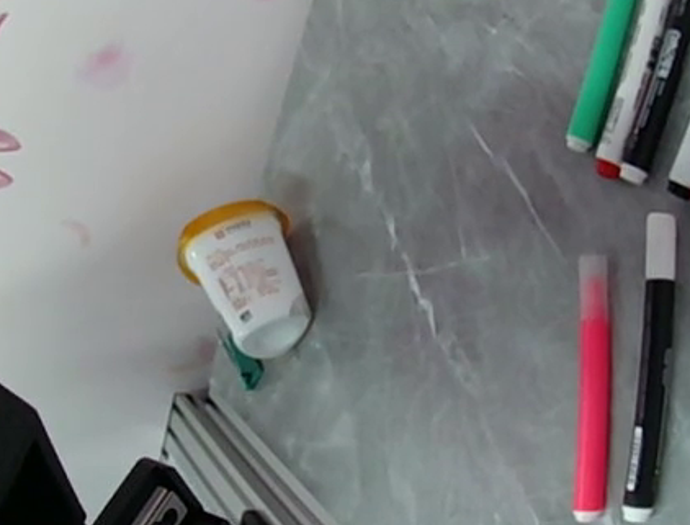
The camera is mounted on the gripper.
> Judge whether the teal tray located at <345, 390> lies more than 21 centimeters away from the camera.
I'd need a view that shows the teal tray, and this one doesn't.
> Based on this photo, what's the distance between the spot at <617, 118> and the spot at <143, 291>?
Roughly 52 centimeters
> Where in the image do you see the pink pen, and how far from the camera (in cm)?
<592, 383>, 32 centimeters
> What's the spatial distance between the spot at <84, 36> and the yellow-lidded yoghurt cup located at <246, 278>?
Roughly 29 centimeters
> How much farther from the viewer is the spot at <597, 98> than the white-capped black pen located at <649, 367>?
Roughly 5 centimeters
